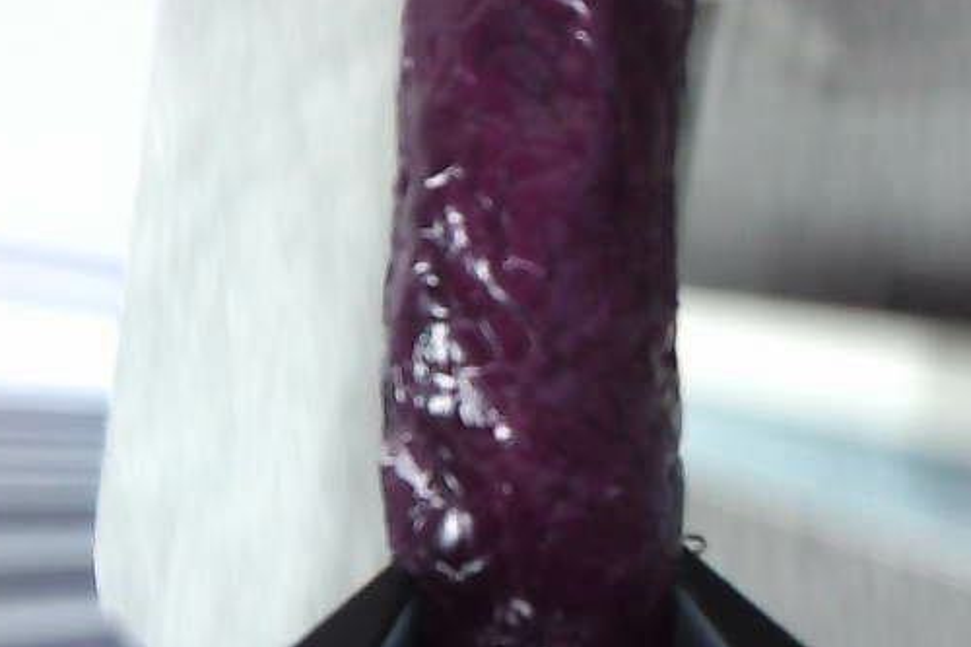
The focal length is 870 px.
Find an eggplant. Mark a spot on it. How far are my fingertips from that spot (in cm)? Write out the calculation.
Where the fingertips would meet: at (558, 605), depth ≈ 12.3 cm
Eggplant: at (536, 362), depth ≈ 9.6 cm
Ahead = object depth - fingertip depth = 9.6 - 12.3 = -2.7 cm
Right of the fingertips ≈ -0.3 cm
Down from the fingertips ≈ -3.3 cm
Straight-line distance = √(ahead² + right² + down²) = √((-2.7)² + (-0.3)² + (-3.3)²) = 4.3 cm
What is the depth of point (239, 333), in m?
0.56
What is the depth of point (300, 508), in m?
0.49
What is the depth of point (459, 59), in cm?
9.5
